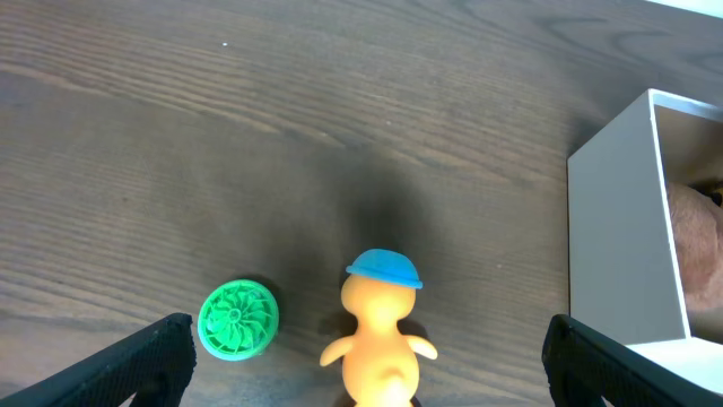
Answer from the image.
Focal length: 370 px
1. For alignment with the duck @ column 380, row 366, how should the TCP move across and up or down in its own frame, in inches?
right: 0.4, then down: 4.4
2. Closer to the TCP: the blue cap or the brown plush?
blue cap
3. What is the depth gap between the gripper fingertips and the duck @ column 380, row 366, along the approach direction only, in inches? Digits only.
3.3
